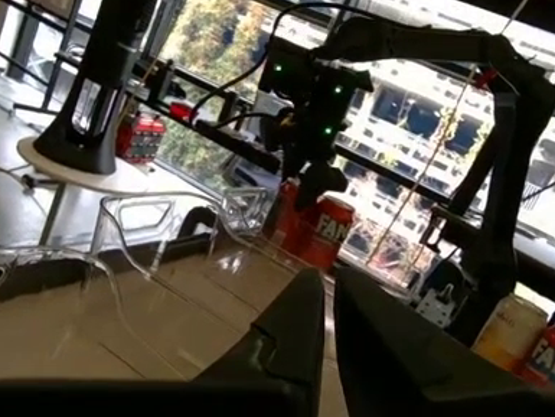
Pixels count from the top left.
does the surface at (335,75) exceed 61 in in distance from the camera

no

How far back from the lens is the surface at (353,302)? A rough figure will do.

8 cm

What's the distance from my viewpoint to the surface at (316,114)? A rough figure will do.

65 cm

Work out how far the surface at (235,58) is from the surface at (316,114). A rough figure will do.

336 cm

